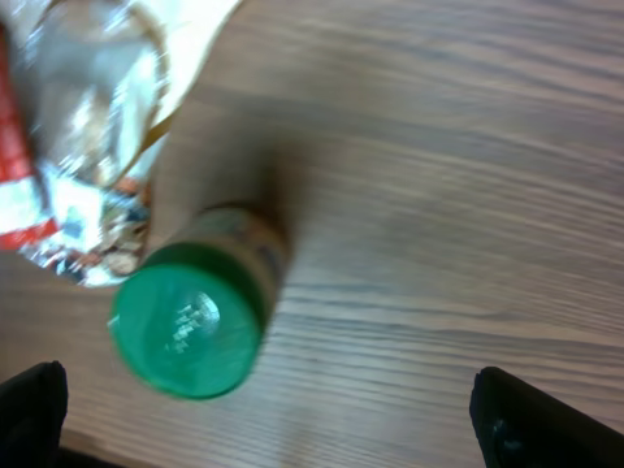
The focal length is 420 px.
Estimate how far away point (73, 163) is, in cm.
22.2
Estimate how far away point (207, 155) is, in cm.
23.6
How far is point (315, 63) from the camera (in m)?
0.209
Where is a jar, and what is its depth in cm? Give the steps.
Location: (195, 299)
Opposite edges: (134, 274), (267, 321)
Size in the image = √((267 - 134)² + (321 - 274)²) = 141 px
True size ≈ 5.7 cm
Depth = focal length · true size / size in the image = 420 · 5.7 / 141 = 17.0 cm
